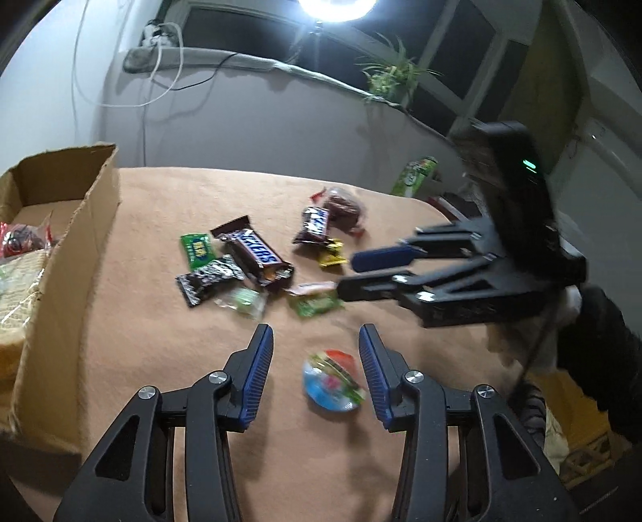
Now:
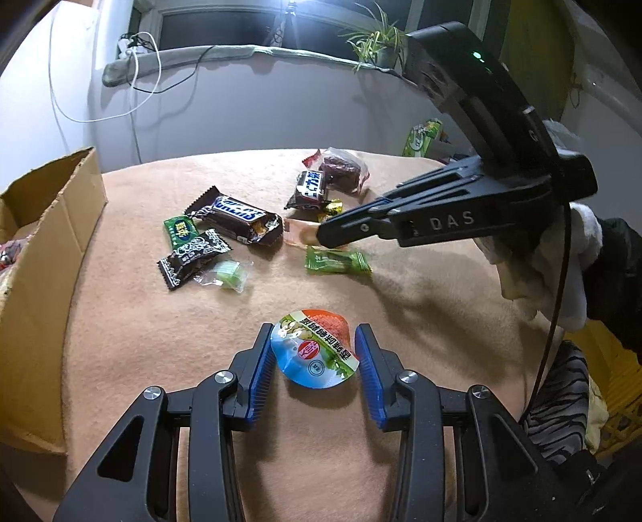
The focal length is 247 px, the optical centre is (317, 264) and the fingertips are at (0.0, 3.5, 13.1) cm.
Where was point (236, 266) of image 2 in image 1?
[252, 294]
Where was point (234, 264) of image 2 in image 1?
[250, 292]
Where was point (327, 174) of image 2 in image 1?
[331, 213]
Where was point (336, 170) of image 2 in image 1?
[340, 210]
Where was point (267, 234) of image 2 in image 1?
[277, 280]
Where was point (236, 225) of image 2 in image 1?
[251, 262]
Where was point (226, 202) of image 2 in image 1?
[249, 237]
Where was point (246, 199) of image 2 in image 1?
[258, 228]
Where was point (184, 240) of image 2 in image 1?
[202, 260]
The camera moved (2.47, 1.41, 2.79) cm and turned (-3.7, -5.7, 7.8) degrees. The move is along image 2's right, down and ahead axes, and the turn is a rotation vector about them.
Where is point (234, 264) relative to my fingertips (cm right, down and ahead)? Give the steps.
Same point in image 1: (250, 292)
Lens distortion: small
With the camera's turn undone = (250, 292) rotated by (3.7, 5.7, -7.8) degrees = (279, 282)
Disparity in x = 279 − 234 = 45 px
Pixels from centre = 279 − 317 = -38 px
Depth = (focal length × move right − pixels from centre × move ahead) / disparity = (247 × 2.47 − (-38) × 2.79) / 45 = (610.09 − (-106.02)) / 45 = 716.11 / 45 = 15.9 cm
Right of the camera ≈ -5.5 cm
Down from the camera ≈ 0.0 cm
From the fingertips = (right, down, depth) − fingertips = (-5.5, 0.0, 15.9) − (0.0, 3.5, 13.1) = (-5.5, -3.5, 2.8) cm
Would the fingertips close on that exact spot? no
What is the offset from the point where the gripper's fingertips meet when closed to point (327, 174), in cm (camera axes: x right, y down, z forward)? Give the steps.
Same point in image 1: (331, 213)
Lens distortion: small
With the camera's turn undone = (331, 213) rotated by (3.7, 5.7, -7.8) degrees = (348, 192)
Disparity in x = 348 − 327 = 21 px
Pixels from centre = 348 − 317 = 31 px
Depth = (focal length × move right − pixels from centre × move ahead) / disparity = (247 × 2.47 − 31 × 2.79) / 21 = (610.09 − 86.49) / 21 = 523.6 / 21 = 24.9 cm
Right of the camera ≈ 1.1 cm
Down from the camera ≈ -9.5 cm
From the fingertips = (right, down, depth) − fingertips = (1.1, -9.5, 24.9) − (0.0, 3.5, 13.1) = (1.1, -13.0, 11.8) cm
Would the fingertips close on that exact spot? no
